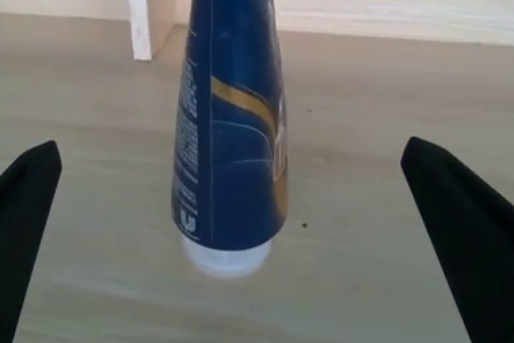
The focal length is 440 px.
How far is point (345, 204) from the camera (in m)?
0.261
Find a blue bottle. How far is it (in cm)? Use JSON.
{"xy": [228, 205], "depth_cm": 17.9}
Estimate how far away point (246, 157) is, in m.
0.163
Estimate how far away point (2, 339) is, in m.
0.085
